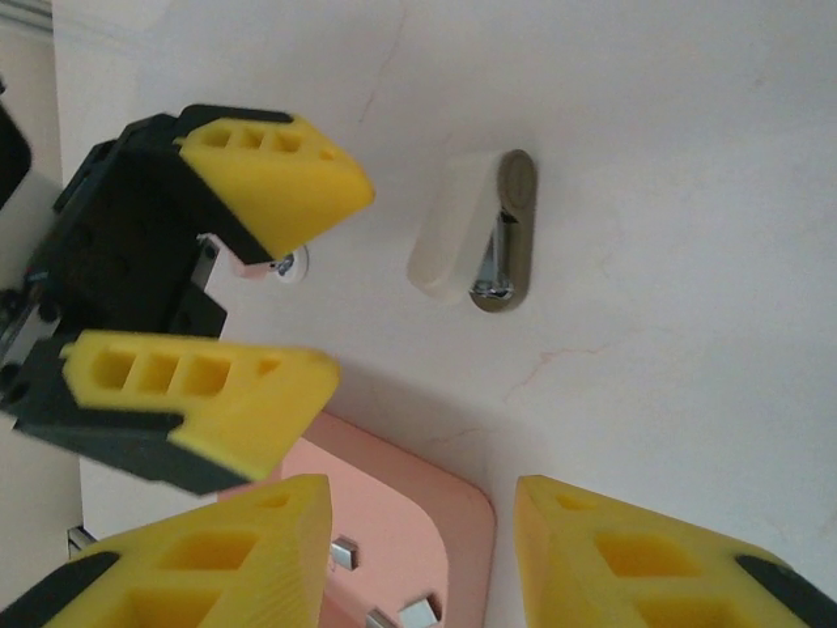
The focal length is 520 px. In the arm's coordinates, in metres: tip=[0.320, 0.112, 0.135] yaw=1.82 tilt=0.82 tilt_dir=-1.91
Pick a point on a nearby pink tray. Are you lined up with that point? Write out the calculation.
Nearby pink tray: at (392, 484)
Where the gripper would land, going straight down: (647, 396)
Gap right in the image ≈ -0.092 m
Gap up in the image ≈ -0.046 m
Image right, in the arm's axes = (cos(yaw), sin(yaw)) = (cos(1.82), sin(1.82)) = (-0.247, 0.969)
Image up, in the arm's axes = (-sin(yaw), cos(yaw)) = (-0.969, -0.247)
Move = gap right · image right + gap up · image up = -0.092 · (-0.247, 0.969) + (-0.046) · (-0.969, -0.247) = (0.067, -0.078) m
Goal = tip + move = (0.320, 0.112) + (0.067, -0.078) = (0.387, 0.034) m
Length of the move = √(0.067² + (-0.078)²) = 0.103 m
Lined up (within 0.02 m)? 0.103 ≥ 0.02, so no
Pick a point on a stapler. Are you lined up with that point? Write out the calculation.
Stapler: at (478, 242)
Where the gripper would land, going straight down: (647, 396)
Gap right in the image ≈ -0.051 m
Gap up in the image ≈ 0.056 m
Image right, in the arm's axes = (cos(yaw), sin(yaw)) = (cos(1.82), sin(1.82)) = (-0.247, 0.969)
Image up, in the arm's axes = (-sin(yaw), cos(yaw)) = (-0.969, -0.247)
Move = gap right · image right + gap up · image up = -0.051 · (-0.247, 0.969) + 0.056 · (-0.969, -0.247) = (-0.042, -0.063) m
Goal = tip + move = (0.320, 0.112) + (-0.042, -0.063) = (0.278, 0.049) m
Length of the move = √((-0.042)² + (-0.063)²) = 0.076 m
Lined up (within 0.02 m)? 0.076 ≥ 0.02, so no
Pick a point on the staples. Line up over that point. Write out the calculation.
Staples: at (347, 552)
Where the gripper would land, going straight down: (647, 396)
Gap right in the image ≈ -0.156 m
Gap up in the image ≈ -0.111 m
Image right, in the arm's axes = (cos(yaw), sin(yaw)) = (cos(1.82), sin(1.82)) = (-0.247, 0.969)
Image up, in the arm's axes = (-sin(yaw), cos(yaw)) = (-0.969, -0.247)
Move = gap right · image right + gap up · image up = -0.156 · (-0.247, 0.969) + (-0.111) · (-0.969, -0.247) = (0.146, -0.124) m
Goal = tip + move = (0.320, 0.112) + (0.146, -0.124) = (0.466, -0.012) m
Length of the move = √(0.146² + (-0.124)²) = 0.192 m
Lined up already (within 0.02 m)? 0.192 ≥ 0.02, so no
